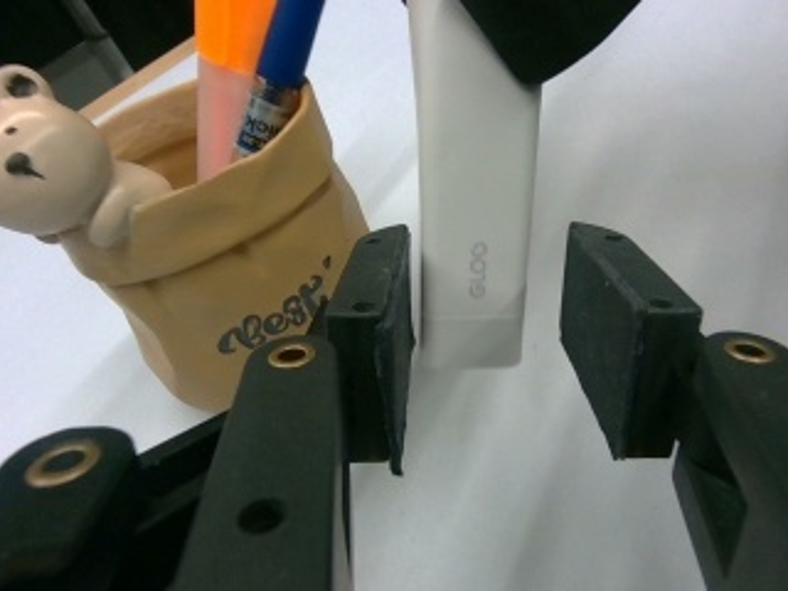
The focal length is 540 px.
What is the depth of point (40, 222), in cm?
10.9
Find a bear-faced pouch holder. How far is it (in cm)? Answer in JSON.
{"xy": [220, 274], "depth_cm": 13.6}
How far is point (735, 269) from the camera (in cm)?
17.0
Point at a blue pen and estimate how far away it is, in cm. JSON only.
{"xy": [272, 109], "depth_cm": 14.0}
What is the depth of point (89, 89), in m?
1.549
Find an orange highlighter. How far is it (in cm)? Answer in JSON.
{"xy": [222, 84], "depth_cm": 14.5}
